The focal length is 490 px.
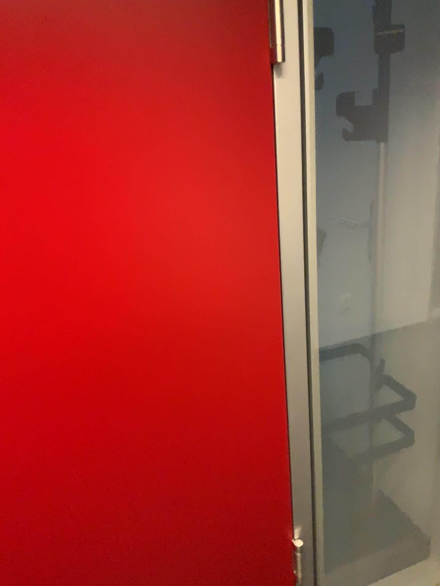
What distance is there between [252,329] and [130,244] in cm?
29

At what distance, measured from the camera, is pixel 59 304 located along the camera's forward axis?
0.79 metres

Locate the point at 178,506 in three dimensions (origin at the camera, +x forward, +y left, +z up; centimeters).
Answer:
(100, 8, -45)

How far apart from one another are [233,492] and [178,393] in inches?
11.3

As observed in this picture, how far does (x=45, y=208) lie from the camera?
74cm

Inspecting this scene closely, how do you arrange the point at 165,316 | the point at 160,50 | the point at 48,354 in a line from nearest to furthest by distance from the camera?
the point at 160,50 < the point at 48,354 < the point at 165,316

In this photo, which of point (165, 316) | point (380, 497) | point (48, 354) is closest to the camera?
point (48, 354)

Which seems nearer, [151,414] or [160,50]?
[160,50]

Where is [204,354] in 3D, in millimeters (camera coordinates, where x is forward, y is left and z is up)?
(917, 28, -129)

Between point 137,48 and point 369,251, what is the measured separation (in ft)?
3.94

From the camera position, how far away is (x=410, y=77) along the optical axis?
1275 millimetres

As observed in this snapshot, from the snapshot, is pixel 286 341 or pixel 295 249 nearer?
pixel 295 249

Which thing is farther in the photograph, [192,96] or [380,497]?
[380,497]

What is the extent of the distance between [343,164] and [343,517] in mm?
1149

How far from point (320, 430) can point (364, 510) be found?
91 cm

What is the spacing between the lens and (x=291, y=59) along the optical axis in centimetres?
81

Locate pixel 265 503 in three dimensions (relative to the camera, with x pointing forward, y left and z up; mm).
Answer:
(1084, -104, -484)

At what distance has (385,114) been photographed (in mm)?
1381

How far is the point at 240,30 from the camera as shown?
766 millimetres

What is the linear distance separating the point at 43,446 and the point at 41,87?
1.94ft

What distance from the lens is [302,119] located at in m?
0.85

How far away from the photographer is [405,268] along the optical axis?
1.44m

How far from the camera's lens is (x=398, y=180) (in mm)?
1405
